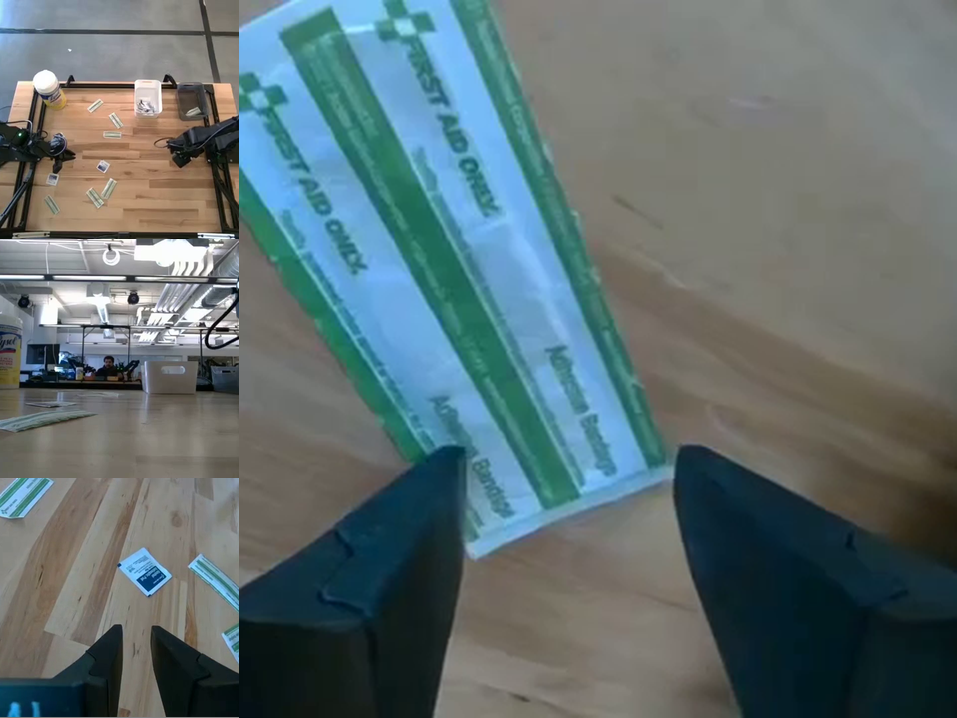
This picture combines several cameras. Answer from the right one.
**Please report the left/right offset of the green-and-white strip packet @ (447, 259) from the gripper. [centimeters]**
2.1 cm left

